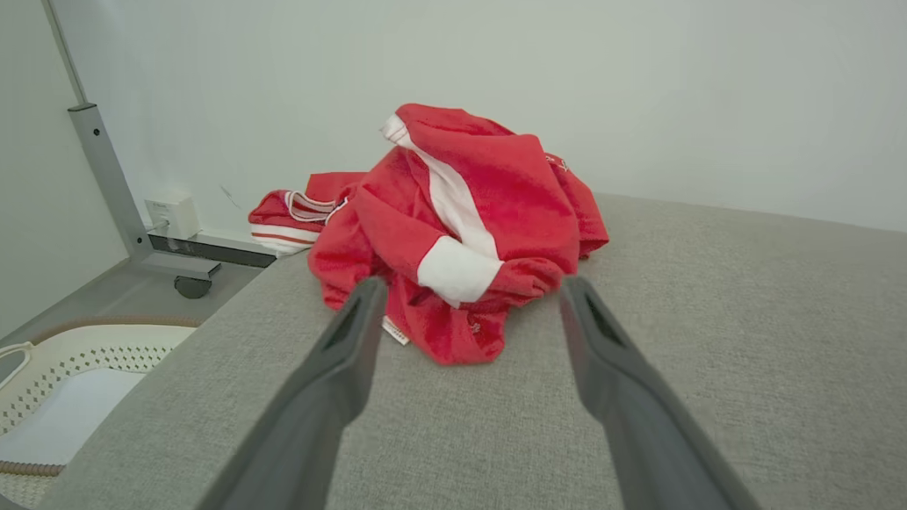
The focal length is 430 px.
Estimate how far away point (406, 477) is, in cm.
18.9
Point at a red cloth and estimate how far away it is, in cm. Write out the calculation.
Pixel: (467, 220)
Edge pixels: (393, 322), (531, 135)
Span in pixels = sqrt((531 - 393)**2 + (322 - 135)**2) = 232 px
Real span ~ 15.2 cm
Distance from the camera = focal length * real span / span in pixels = 430 * 15.2 / 232 = 28.2 cm
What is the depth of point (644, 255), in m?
0.33
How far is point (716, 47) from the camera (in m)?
0.55
